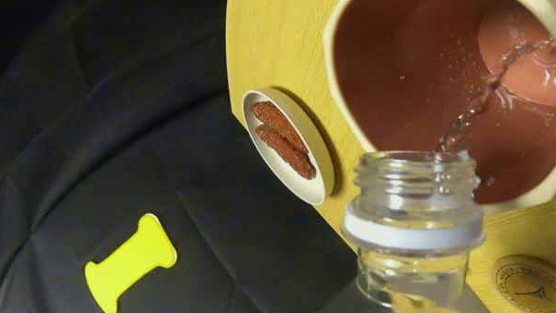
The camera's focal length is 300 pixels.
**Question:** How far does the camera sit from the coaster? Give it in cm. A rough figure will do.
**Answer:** 16 centimeters.

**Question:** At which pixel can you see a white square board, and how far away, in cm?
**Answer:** White square board not found.

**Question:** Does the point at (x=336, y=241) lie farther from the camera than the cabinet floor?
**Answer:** Not in this picture.

